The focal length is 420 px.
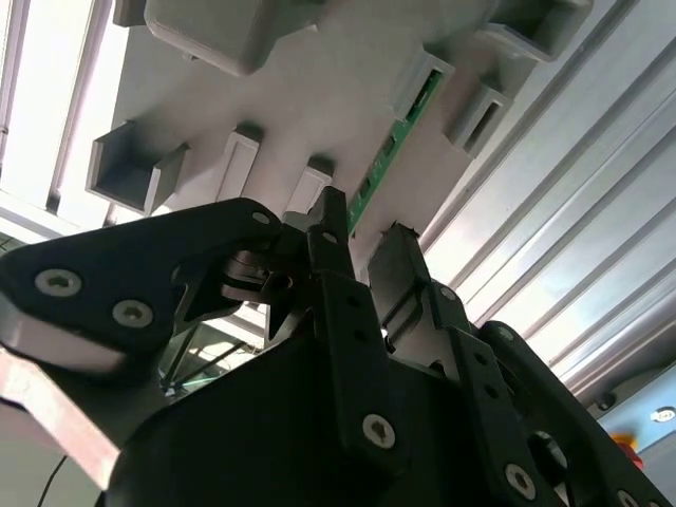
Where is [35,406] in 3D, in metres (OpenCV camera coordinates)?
(-0.050, 0.026, 0.069)

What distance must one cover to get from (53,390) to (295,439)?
39 mm

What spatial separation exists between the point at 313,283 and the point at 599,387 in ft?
1.191

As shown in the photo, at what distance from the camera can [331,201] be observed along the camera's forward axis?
14.5 centimetres

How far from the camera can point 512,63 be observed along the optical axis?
22.6 cm

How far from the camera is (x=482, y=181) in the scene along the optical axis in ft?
0.880

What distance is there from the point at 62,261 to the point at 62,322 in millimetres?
14

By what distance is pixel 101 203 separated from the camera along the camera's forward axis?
291 millimetres

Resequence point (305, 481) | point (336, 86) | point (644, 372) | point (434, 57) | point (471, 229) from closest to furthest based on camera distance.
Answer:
point (305, 481), point (434, 57), point (336, 86), point (471, 229), point (644, 372)

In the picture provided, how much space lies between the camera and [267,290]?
0.111 meters

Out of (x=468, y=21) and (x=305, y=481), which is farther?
(x=468, y=21)

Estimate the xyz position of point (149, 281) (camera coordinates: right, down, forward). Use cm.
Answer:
(-3.5, 0.6, 7.8)

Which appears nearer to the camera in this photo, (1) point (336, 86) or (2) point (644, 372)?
(1) point (336, 86)

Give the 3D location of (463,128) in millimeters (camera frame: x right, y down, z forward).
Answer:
(68, -66, 225)

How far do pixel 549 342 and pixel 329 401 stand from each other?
32.1cm

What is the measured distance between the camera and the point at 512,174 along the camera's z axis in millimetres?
265

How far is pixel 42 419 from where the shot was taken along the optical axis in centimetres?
6.9

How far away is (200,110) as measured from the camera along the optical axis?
0.246m

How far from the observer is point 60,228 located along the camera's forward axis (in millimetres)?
303

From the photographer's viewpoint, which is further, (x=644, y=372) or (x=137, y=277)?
(x=644, y=372)

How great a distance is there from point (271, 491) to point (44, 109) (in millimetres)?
291

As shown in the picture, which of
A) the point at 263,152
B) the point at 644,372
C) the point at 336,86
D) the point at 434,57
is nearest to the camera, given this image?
the point at 434,57

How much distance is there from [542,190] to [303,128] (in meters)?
0.158
